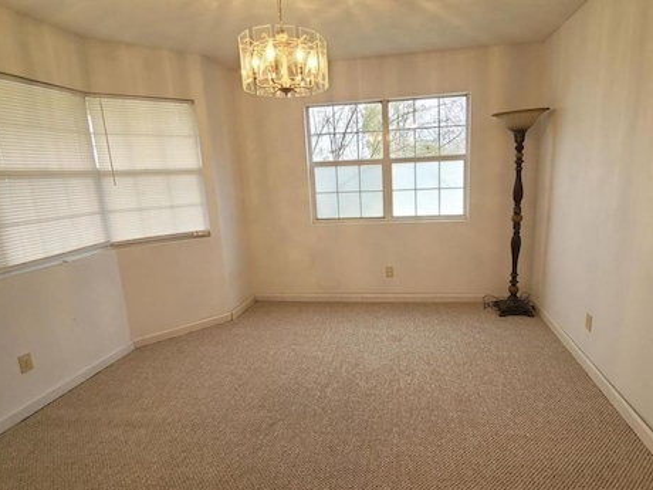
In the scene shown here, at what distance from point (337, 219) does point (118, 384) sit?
2324 mm

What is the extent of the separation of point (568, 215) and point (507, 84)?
1.37 metres

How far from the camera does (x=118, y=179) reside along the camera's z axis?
3.00 metres

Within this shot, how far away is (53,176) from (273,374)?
203 centimetres

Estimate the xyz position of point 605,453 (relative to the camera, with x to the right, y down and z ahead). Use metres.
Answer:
(1.35, 1.01, 1.58)

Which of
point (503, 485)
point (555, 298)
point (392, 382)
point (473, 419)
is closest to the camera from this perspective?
point (503, 485)

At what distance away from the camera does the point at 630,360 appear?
1.77 m

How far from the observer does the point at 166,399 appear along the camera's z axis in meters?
2.38

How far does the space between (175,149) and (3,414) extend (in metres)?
2.13

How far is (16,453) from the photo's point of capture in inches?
80.7

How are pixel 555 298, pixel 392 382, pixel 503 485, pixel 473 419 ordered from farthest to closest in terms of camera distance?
pixel 555 298 → pixel 392 382 → pixel 473 419 → pixel 503 485

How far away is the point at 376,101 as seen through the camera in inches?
136

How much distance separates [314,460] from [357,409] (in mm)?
423

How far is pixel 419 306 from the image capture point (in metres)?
3.59

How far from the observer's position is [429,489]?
1.51 m

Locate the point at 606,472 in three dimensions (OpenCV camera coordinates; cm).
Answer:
(127, 103, 148)

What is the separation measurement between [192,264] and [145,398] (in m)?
1.25

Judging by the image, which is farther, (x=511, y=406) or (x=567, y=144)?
(x=567, y=144)

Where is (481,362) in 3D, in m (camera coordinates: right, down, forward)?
(1.13, 0.85, 2.45)

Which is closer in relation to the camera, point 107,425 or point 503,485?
point 503,485

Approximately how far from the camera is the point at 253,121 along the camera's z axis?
146 inches

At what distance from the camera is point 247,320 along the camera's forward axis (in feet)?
11.8

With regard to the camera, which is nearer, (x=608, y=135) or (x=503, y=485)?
(x=503, y=485)
